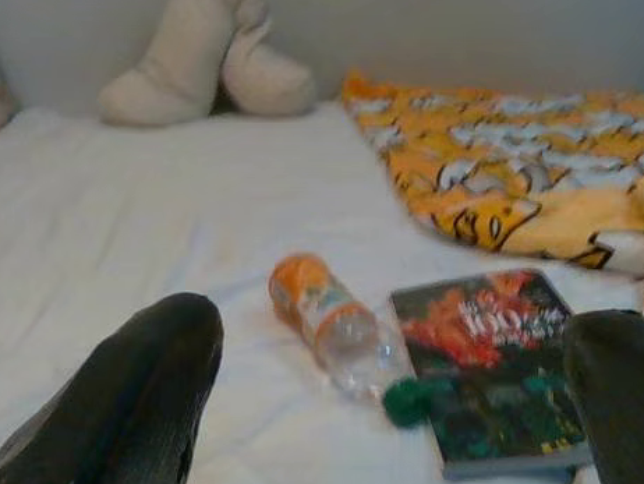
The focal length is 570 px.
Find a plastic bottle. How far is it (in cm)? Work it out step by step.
Location: (358, 349)
Endpoints: (309, 346), (361, 304)
Size in the image = sqrt((361 - 309)^2 + (346 - 304)^2) = 67 px
True size: about 5.2 cm
Distance = focal length * true size / size in the image = 570 * 5.2 / 67 = 44.2 cm
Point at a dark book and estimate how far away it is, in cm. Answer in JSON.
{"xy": [483, 334], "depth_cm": 45.8}
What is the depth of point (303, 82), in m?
1.22
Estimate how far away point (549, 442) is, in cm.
36.0
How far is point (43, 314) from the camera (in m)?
0.51
